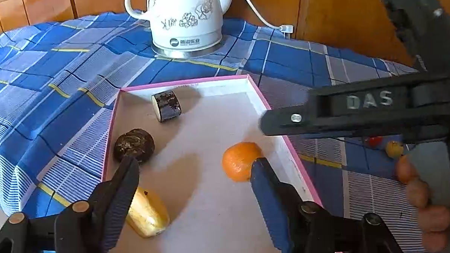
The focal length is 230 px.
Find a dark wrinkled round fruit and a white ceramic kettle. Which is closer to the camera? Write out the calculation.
Dark wrinkled round fruit: at (136, 144), depth ≈ 23.4 cm
White ceramic kettle: at (186, 6), depth ≈ 38.4 cm
Comparison: 23.4 < 38.4
Closer to the camera: dark wrinkled round fruit
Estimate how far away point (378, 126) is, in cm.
7.7
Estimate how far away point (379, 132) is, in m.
0.09
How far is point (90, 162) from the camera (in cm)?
24.5
